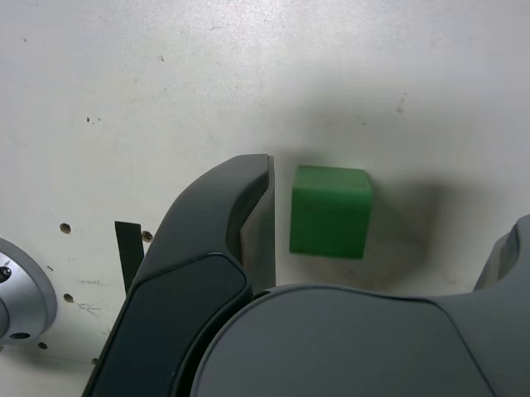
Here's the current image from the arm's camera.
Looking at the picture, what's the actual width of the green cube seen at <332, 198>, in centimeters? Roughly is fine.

4

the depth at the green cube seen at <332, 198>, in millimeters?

158

